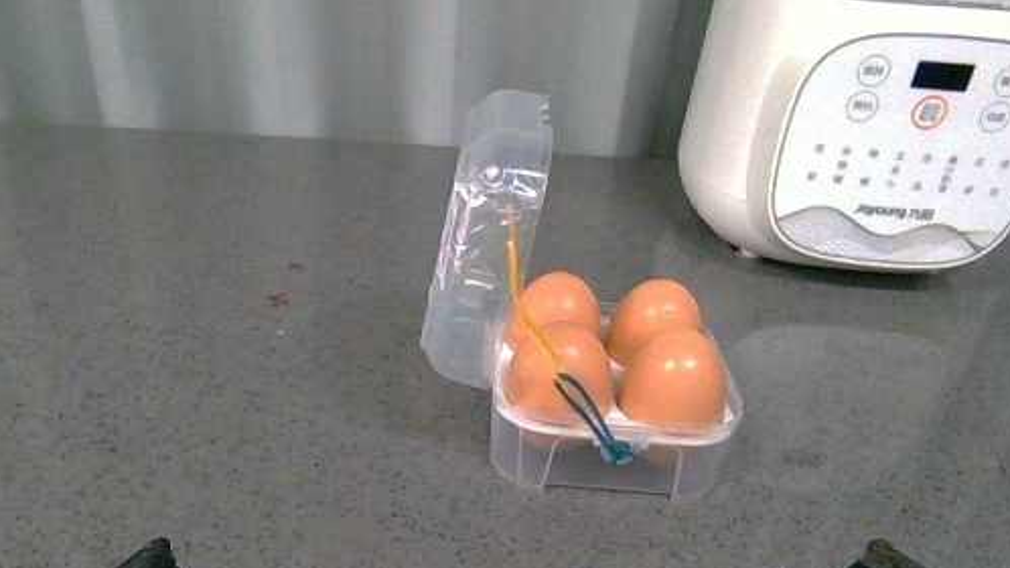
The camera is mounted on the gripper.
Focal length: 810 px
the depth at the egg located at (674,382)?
30.7 centimetres
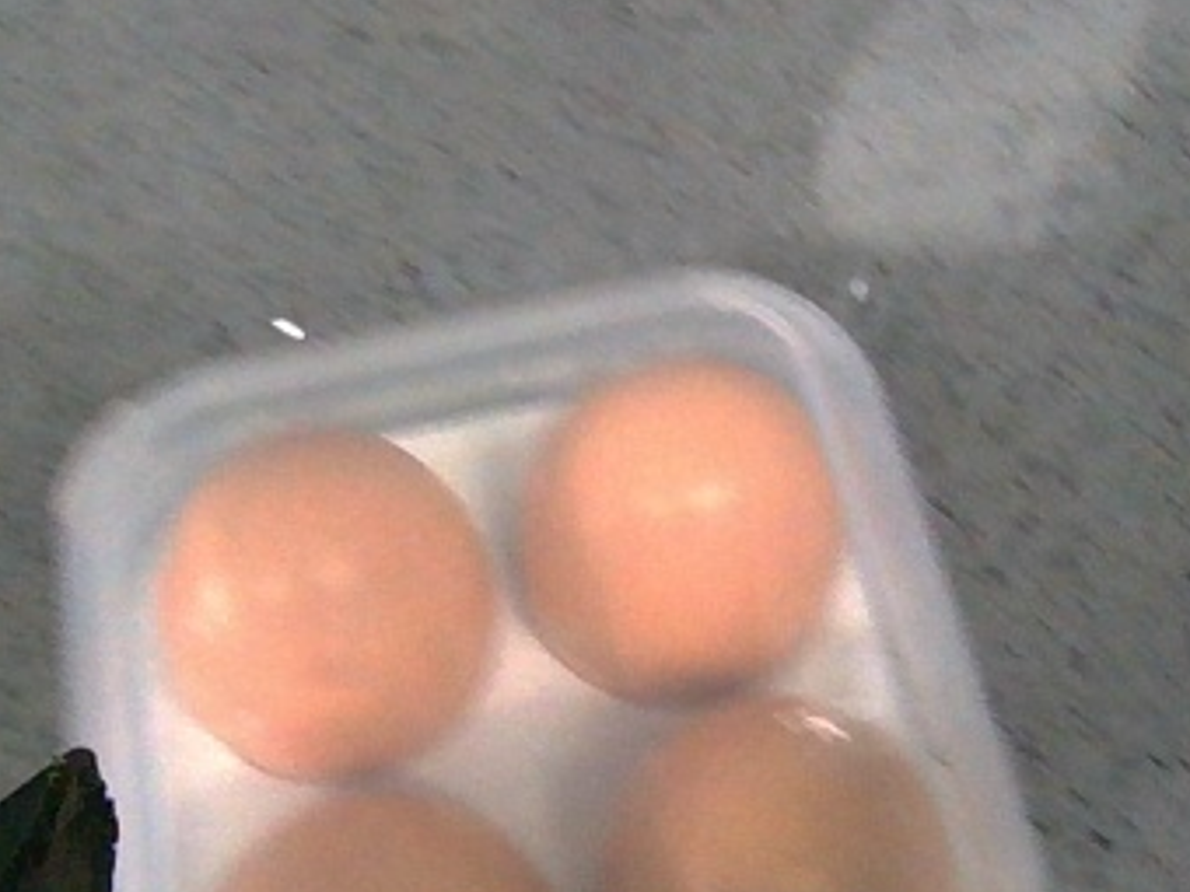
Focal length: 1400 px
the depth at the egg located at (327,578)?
15.1 centimetres
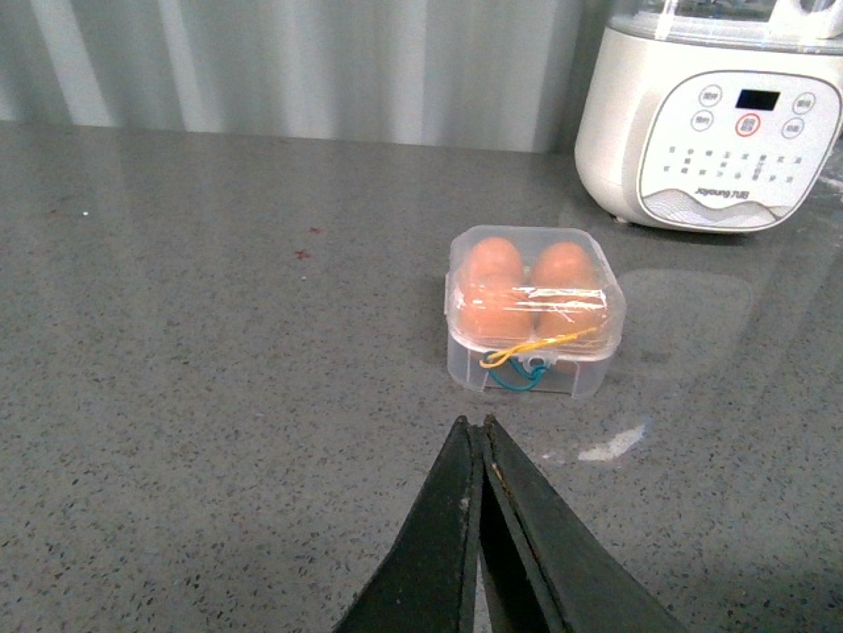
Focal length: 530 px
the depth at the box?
28.8 centimetres
